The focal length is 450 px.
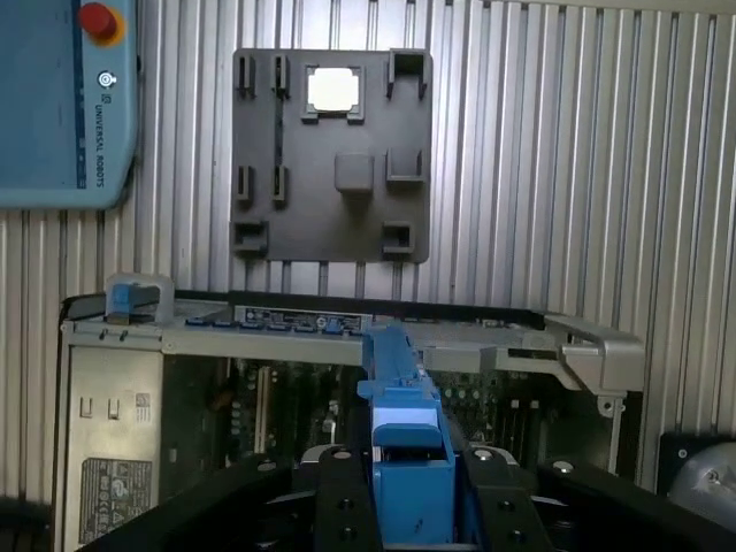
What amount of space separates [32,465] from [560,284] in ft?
2.007

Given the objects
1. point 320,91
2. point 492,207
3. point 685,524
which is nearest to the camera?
point 685,524

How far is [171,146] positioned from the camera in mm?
468

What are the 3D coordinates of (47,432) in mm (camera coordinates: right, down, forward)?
(-354, 168, 495)

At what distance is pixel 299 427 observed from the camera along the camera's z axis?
0.471 meters

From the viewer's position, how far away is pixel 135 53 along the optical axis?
0.437 metres

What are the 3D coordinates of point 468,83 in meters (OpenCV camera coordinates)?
(0.106, -0.207, 0.472)

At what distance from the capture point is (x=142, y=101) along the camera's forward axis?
1.547ft

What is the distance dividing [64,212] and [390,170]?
35.1 cm

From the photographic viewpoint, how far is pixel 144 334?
316 millimetres

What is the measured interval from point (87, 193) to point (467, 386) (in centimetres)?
43.0

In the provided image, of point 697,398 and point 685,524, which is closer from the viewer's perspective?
point 685,524

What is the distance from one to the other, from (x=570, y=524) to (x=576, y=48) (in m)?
0.514

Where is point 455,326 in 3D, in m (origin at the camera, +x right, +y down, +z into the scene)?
(0.083, 0.042, 0.425)

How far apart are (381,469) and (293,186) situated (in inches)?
15.54

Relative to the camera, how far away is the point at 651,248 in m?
0.479

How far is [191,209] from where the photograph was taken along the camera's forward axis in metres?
0.471

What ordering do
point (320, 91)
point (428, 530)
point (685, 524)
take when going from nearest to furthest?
1. point (685, 524)
2. point (428, 530)
3. point (320, 91)

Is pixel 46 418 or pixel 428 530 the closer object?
pixel 428 530

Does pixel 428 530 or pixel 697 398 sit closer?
pixel 428 530

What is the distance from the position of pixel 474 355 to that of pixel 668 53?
1.361 ft

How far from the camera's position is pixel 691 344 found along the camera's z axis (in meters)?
0.484

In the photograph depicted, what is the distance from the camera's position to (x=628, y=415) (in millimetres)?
320
